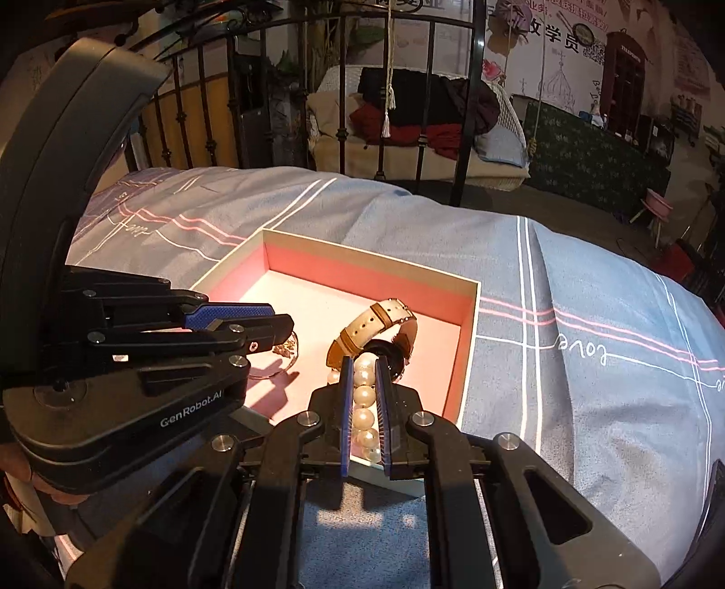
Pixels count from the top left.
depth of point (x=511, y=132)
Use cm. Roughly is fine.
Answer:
Roughly 115 cm.
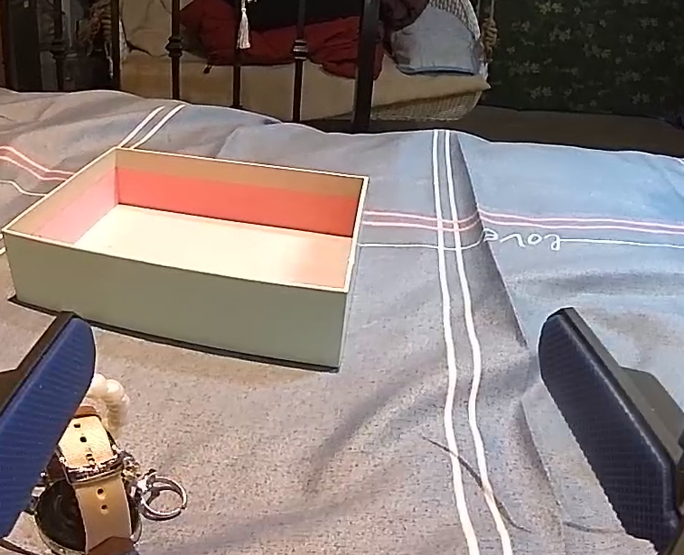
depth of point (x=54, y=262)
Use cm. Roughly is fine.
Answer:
Roughly 28 cm.
